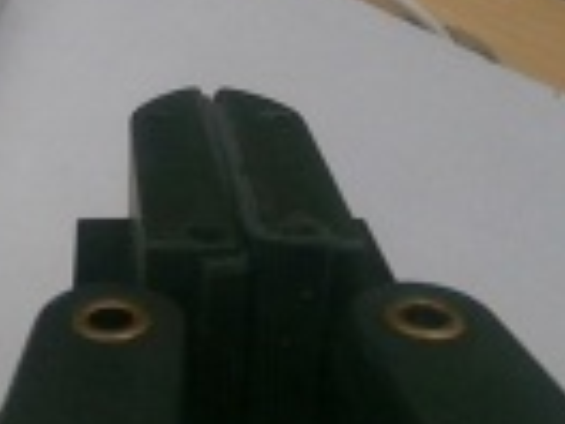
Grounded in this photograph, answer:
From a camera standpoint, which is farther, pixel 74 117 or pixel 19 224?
pixel 74 117

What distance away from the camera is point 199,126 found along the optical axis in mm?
108

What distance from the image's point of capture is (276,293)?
0.266 ft

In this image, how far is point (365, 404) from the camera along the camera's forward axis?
0.235ft

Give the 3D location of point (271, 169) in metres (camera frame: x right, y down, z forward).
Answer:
(-0.001, -0.004, 0.093)

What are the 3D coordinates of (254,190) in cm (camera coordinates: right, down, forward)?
(-0.3, -0.2, 8.9)

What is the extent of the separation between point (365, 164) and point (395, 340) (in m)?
0.27

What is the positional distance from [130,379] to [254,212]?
2.4 centimetres

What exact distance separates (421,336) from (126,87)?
0.28m

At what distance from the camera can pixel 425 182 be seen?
33.9 centimetres

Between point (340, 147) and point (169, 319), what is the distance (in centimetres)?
27.2

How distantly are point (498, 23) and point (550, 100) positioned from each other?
7.1 centimetres

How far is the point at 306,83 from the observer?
1.177ft

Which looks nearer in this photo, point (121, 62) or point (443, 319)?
point (443, 319)

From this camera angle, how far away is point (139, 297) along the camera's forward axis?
0.07 metres

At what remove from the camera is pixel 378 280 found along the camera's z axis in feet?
0.28

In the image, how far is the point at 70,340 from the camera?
0.07 m

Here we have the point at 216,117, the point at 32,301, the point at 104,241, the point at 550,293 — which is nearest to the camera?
the point at 104,241

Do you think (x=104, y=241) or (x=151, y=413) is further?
(x=104, y=241)

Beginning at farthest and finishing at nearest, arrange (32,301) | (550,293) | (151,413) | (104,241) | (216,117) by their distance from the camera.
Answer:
(550,293)
(32,301)
(216,117)
(104,241)
(151,413)

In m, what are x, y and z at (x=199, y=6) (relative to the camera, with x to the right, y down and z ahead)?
(-0.034, -0.084, 0.376)

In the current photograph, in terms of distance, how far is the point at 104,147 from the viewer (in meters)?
0.32
